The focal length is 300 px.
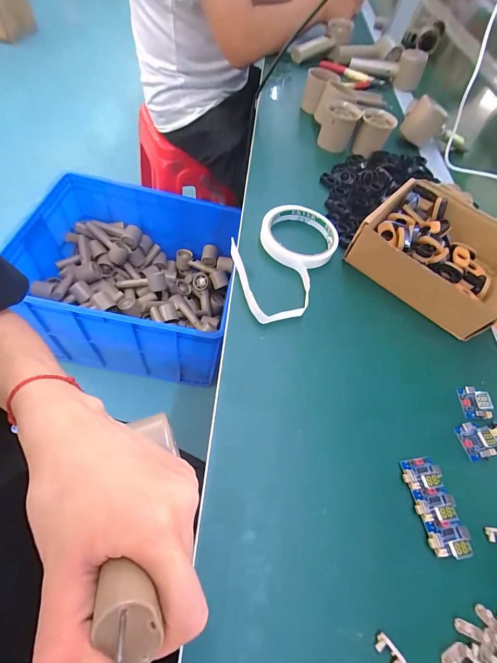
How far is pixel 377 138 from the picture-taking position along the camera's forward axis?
49.0 cm

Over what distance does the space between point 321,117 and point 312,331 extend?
411mm

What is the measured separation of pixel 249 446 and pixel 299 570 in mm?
87

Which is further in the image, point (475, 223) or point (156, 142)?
point (156, 142)

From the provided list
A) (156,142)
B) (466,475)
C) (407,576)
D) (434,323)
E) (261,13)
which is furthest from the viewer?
(156,142)

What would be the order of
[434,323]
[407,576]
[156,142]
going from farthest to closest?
[156,142]
[434,323]
[407,576]

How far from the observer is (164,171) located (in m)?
0.978

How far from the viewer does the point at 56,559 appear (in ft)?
0.449

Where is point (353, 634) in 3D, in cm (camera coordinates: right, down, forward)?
(6.7, 19.3, 19.4)

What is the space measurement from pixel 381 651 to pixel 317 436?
0.133 m

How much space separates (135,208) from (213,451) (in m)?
0.945

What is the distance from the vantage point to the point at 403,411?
10.98 inches

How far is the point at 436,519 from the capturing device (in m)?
0.228

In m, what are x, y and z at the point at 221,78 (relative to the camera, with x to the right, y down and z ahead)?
(-0.070, -0.646, 0.778)

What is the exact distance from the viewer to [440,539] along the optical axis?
22.2cm

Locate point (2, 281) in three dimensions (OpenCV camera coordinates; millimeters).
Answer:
(-220, -45, 273)

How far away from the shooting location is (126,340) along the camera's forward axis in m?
0.795

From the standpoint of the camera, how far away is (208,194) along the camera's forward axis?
3.858 ft

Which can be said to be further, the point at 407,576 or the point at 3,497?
the point at 3,497

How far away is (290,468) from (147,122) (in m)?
1.072

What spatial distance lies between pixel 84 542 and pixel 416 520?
0.229 metres

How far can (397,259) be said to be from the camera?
320mm

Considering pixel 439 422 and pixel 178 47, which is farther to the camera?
pixel 178 47
